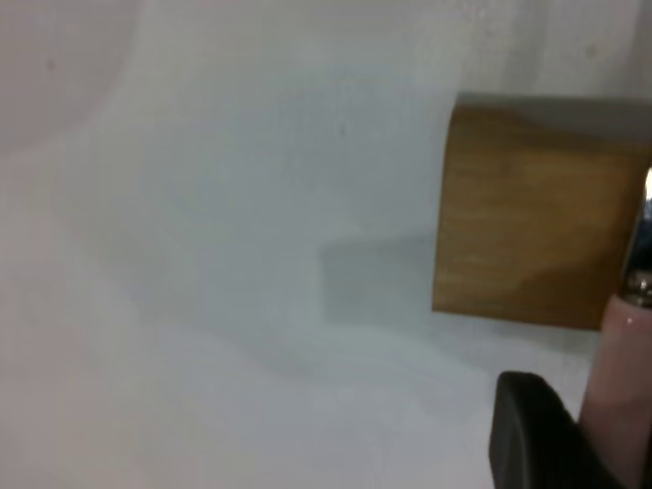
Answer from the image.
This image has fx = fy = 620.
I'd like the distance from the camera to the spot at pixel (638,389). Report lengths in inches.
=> 4.0 inches
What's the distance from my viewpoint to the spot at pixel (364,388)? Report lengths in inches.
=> 6.5 inches
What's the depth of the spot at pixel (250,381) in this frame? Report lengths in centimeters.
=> 17.2 centimeters
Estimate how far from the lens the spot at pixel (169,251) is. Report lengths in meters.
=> 0.159 meters
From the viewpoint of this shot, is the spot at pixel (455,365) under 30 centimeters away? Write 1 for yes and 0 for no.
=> 1
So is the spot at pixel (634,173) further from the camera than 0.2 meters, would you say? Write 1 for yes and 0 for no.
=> 0
